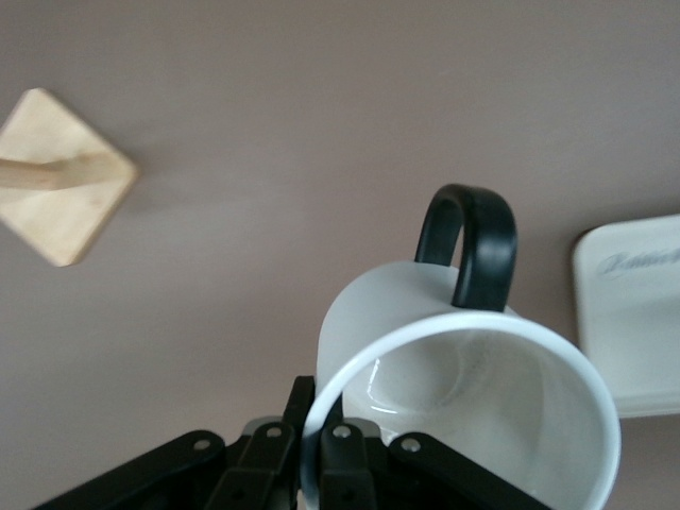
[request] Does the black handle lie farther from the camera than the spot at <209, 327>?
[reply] no
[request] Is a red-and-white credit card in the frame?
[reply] no
